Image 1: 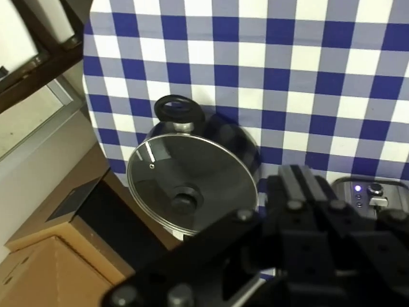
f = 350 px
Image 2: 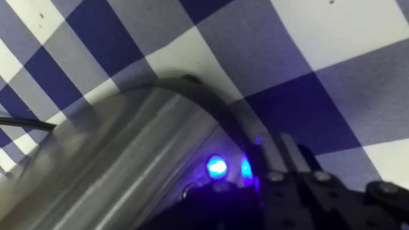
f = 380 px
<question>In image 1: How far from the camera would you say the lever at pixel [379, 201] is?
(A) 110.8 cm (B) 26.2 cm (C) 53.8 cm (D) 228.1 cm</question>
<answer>C</answer>
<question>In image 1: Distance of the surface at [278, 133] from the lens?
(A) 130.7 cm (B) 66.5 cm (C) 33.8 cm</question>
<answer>B</answer>
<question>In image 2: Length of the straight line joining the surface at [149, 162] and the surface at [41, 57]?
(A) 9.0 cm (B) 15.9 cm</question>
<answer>B</answer>
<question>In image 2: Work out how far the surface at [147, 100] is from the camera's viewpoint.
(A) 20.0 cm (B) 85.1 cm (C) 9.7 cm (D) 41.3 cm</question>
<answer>A</answer>
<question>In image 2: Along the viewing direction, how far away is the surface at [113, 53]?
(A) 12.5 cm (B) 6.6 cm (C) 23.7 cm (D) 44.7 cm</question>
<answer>C</answer>
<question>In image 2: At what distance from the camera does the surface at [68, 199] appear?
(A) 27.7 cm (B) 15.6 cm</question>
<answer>B</answer>
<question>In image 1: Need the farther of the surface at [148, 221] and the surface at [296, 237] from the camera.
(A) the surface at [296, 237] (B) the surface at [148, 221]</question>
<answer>B</answer>
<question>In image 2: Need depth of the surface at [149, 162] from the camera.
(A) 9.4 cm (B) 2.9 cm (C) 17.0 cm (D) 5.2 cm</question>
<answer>C</answer>
